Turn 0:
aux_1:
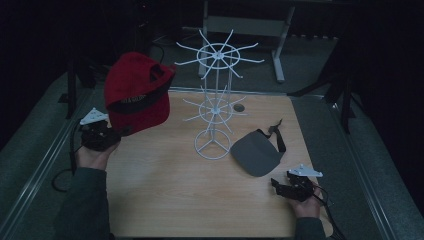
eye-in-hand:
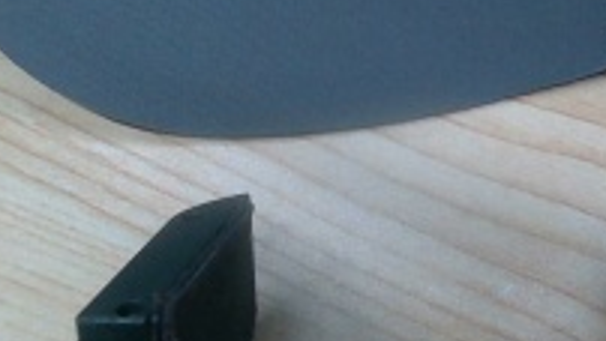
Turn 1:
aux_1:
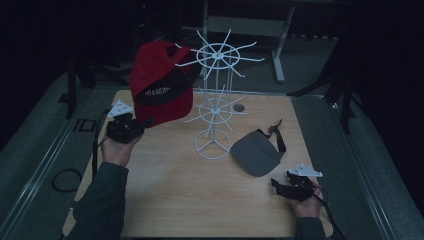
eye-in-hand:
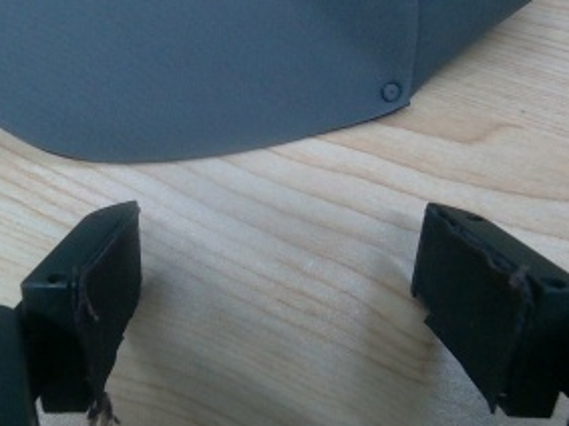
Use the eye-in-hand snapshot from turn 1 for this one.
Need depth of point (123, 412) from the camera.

9.4 centimeters.

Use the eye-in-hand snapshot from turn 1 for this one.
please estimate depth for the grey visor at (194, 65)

11.9 centimeters.

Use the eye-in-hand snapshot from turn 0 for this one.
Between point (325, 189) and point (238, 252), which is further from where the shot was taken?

Point (325, 189).

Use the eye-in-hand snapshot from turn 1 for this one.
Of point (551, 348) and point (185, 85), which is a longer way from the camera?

Point (185, 85).

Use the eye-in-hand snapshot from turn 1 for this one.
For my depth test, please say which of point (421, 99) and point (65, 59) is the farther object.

Point (421, 99).

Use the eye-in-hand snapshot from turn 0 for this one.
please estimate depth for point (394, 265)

11.3 centimeters.

